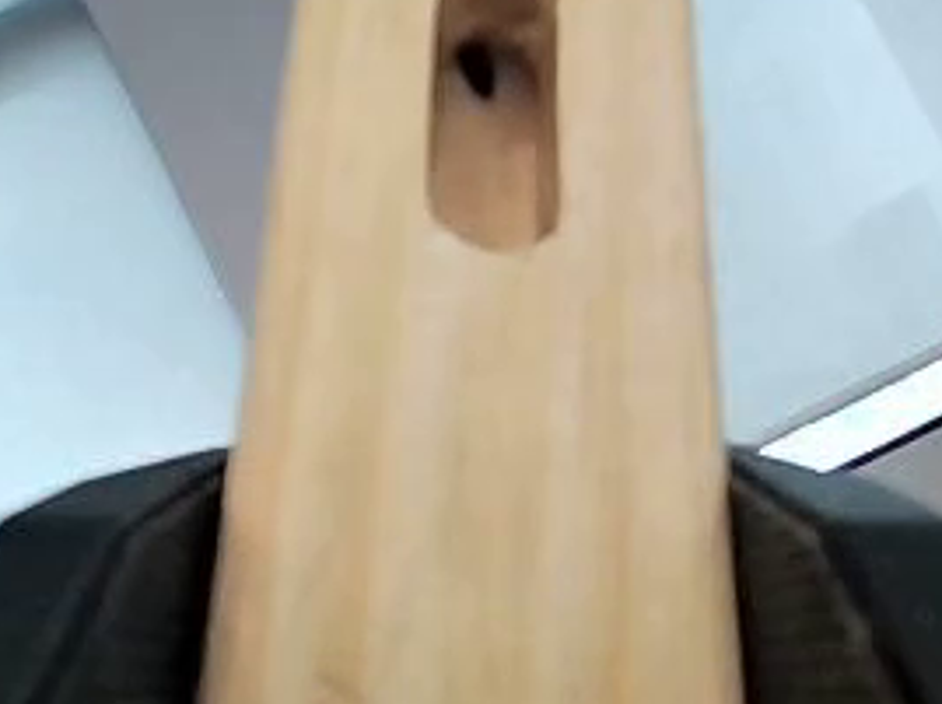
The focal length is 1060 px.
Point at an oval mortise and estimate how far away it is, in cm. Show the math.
Location: (499, 187)
Edges: (432, 96), (555, 96)
Span in the image = 555 - 432 = 123 px
Physical span: about 1.0 cm
Distance = focal length * physical span / span in the image = 1060 * 1.0 / 123 = 8.6 cm
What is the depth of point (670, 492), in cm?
7.6
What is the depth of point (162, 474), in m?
0.079
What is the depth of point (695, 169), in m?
0.084
